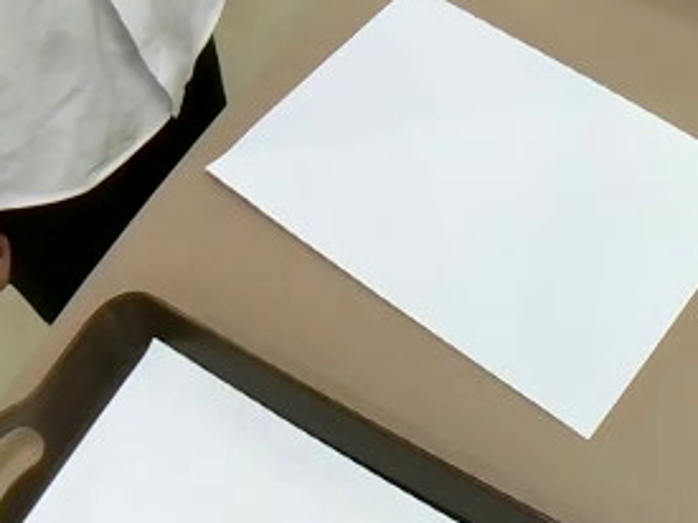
[request] How far into the scene is point x=64, y=156, counting from the camera?
[reply] 720mm
[request] Depth difference? point x=62, y=168 vs. point x=316, y=196.
[reply] 154mm
[request] point x=463, y=491 or point x=387, y=36 nearer to camera
[reply] point x=463, y=491
[request] Is point x=422, y=11 or is point x=110, y=349 the farther one from the camera?
[reply] point x=422, y=11
